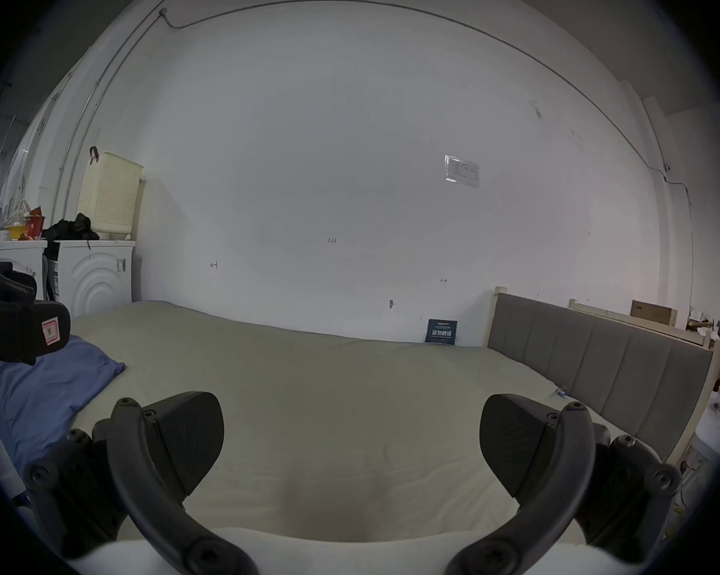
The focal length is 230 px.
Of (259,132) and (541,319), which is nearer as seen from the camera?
(541,319)

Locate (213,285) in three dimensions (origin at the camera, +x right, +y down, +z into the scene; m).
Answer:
(-0.798, -0.010, 1.098)

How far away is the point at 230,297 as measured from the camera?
1110 millimetres

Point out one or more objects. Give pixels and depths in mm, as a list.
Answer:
- bed [345,391]: 609 mm

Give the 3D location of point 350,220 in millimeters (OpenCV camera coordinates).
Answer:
(-49, -333, 1116)

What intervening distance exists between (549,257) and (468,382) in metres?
1.141

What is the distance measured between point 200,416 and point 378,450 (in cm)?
44.3

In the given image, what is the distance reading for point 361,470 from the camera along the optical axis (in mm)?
336

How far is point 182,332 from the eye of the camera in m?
0.752

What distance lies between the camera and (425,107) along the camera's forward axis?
3.505ft

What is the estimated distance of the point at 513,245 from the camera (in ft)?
3.870

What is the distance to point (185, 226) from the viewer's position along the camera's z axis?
3.452ft

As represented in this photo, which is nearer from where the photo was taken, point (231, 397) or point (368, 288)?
point (231, 397)

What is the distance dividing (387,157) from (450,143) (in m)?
0.406

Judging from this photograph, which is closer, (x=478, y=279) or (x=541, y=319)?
(x=541, y=319)

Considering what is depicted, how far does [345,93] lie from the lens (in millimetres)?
1028

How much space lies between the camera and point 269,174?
3.481ft

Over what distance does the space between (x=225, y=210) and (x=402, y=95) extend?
1220 mm
